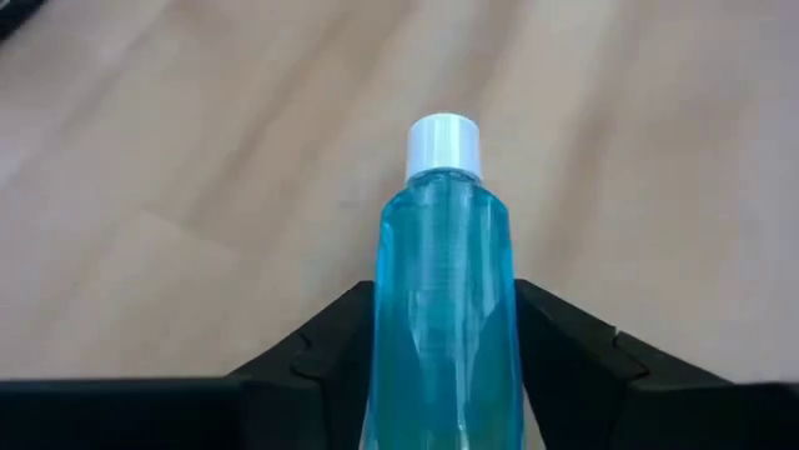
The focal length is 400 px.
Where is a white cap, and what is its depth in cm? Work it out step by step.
Position in the image: (442, 135)
Endpoints: (408, 147), (478, 144)
Apparent size = sqrt((478 - 408)**2 + (147 - 144)**2) = 70 px
True size ~ 2.0 cm
Depth = focal length * true size / apparent size = 400 * 2.0 / 70 = 11.4 cm
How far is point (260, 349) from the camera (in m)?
0.122
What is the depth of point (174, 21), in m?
0.168
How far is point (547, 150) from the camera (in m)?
0.152
